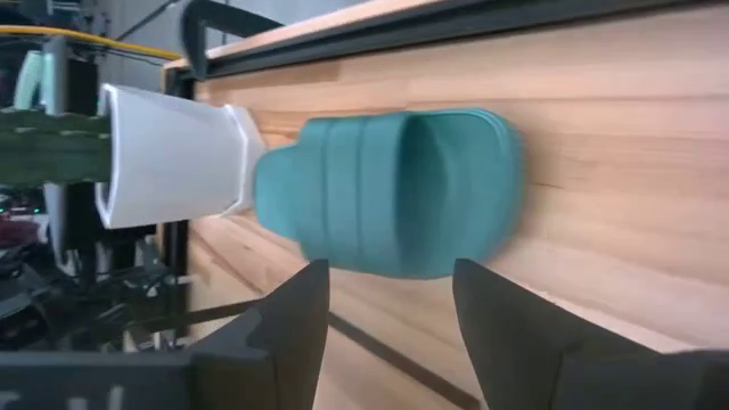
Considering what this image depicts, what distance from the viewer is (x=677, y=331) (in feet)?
0.506

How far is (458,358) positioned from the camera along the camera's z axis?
9.22 inches

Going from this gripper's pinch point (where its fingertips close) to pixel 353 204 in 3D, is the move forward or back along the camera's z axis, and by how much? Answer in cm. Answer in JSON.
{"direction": "forward", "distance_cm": 11.1}

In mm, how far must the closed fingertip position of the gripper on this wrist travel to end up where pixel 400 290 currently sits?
166

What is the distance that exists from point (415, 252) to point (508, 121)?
91 mm

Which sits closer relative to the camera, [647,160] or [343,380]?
[647,160]

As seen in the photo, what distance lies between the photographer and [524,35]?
0.652ft

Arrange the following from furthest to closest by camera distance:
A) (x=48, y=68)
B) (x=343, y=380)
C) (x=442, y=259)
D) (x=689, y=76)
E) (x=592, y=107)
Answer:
(x=48, y=68) > (x=343, y=380) > (x=442, y=259) > (x=592, y=107) > (x=689, y=76)

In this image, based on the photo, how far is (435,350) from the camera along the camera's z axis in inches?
9.72

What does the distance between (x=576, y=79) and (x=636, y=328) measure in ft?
0.395

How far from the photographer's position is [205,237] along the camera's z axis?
1.807ft

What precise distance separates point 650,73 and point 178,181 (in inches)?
14.43

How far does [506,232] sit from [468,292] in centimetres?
11.7

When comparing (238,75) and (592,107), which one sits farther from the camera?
(238,75)

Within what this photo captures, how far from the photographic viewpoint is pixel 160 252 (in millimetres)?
657

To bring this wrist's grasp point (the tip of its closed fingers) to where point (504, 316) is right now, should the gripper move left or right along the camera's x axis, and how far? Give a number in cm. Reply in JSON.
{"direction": "right", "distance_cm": 1.9}

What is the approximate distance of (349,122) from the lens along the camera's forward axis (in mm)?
226

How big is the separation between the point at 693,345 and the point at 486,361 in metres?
0.128

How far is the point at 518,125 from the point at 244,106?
1.125 feet

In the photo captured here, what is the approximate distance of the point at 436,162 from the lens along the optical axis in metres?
0.211

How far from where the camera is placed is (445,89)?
0.235m

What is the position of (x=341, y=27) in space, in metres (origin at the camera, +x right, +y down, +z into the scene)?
(-0.015, -0.138, 0.280)

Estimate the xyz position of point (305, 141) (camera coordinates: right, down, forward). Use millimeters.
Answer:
(-36, -43, 241)

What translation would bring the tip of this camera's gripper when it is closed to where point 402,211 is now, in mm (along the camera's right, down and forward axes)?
(13, -17, 100)

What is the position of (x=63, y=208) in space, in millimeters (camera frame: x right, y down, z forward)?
(-601, 2, 736)

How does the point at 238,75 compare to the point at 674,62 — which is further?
the point at 238,75

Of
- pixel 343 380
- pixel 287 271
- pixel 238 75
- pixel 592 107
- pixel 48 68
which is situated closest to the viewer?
pixel 592 107
